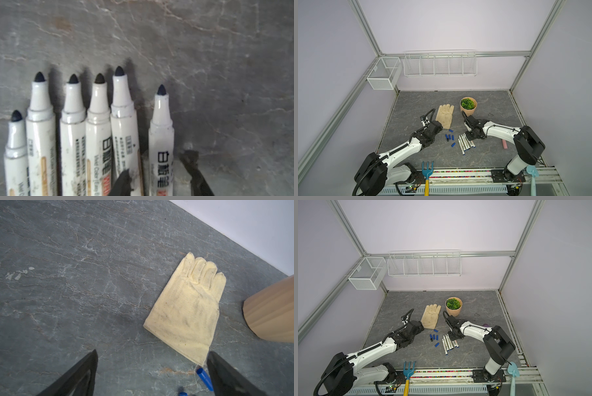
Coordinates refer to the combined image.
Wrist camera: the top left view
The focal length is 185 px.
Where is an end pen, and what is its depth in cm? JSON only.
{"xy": [161, 133], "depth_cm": 9.4}
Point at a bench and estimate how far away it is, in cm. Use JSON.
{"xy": [292, 30], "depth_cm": 8.9}
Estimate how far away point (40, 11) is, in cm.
9.5
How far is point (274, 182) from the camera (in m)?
0.108
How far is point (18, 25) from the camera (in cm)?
9.8
